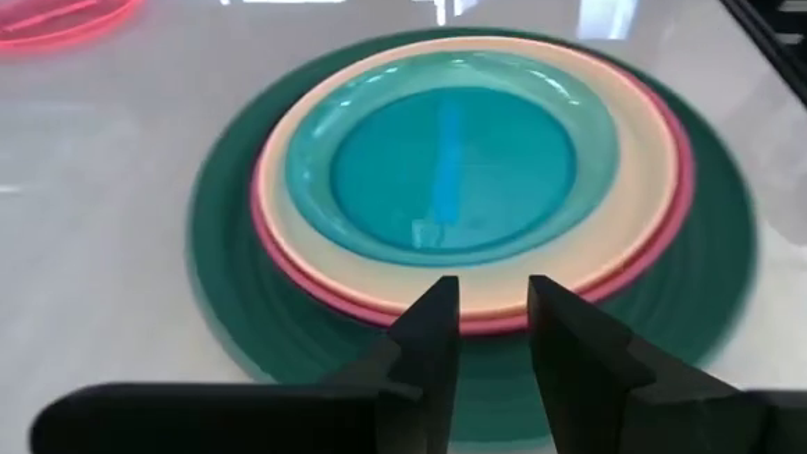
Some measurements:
alignment move for the teal plate at pixel (445, 169)? Give it in centimetres. Answer in a sentence.

Lining the jaws up with the teal plate at pixel (445, 169) requires a translation of 1.2 centimetres to the left and 0.2 centimetres up.

What's the camera's distance to the teal plate at pixel (445, 169)? Give it in centimetres. Answer in a sentence.

From the lens, the teal plate at pixel (445, 169) is about 21.8 centimetres away.

